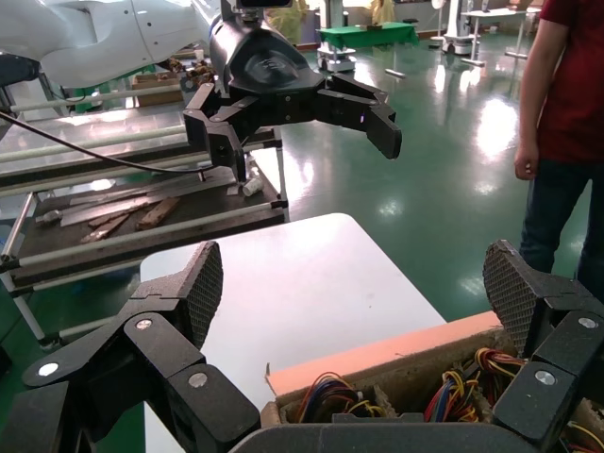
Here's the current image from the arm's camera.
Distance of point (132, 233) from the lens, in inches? around 68.9 in
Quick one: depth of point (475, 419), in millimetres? around 392 mm
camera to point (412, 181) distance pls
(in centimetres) around 287.7 cm
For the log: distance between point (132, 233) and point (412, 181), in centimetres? around 189.9 cm
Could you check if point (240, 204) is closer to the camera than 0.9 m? no
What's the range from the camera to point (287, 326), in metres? around 0.857 m
